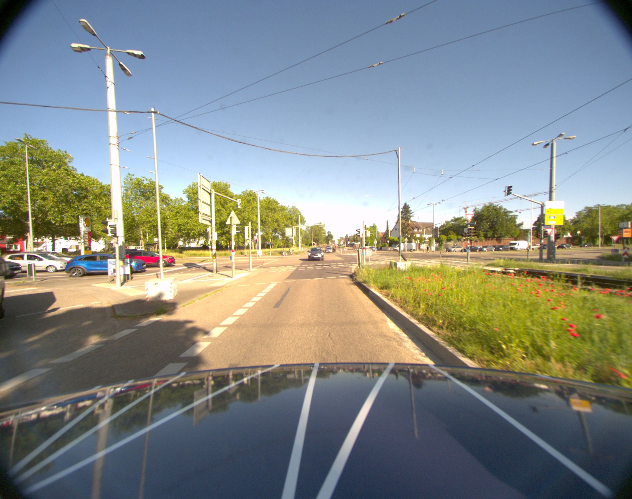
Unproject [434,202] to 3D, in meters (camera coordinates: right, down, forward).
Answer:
(29.13, -12.31, 55.22)

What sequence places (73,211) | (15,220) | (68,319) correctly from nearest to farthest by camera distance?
(68,319)
(73,211)
(15,220)

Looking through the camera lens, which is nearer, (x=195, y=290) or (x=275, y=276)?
(x=195, y=290)

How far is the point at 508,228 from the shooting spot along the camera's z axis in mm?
72504

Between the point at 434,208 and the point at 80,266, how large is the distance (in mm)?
61950

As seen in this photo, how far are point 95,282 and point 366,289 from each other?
612 inches

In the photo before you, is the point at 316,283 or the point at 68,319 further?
the point at 316,283

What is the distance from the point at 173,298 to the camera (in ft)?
24.5

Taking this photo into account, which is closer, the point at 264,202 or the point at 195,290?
the point at 195,290

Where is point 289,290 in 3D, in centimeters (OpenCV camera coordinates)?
(-110, 154, 894)

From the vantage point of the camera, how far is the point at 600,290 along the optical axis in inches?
306

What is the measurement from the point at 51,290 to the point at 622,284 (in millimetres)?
24515

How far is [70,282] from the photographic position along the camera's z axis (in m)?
13.1

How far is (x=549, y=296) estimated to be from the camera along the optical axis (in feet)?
16.2

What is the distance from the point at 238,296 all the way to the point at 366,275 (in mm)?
5355

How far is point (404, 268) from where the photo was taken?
33.9 ft

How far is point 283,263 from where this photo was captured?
73.7ft

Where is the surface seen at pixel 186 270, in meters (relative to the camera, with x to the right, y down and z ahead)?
(-10.78, 1.53, 18.30)

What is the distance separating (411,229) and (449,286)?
73681 mm

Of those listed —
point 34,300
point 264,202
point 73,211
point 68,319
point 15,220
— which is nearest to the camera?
point 68,319

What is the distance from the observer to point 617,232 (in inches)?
1370

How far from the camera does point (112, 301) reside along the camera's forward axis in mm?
8054

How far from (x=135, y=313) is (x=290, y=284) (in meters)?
5.82
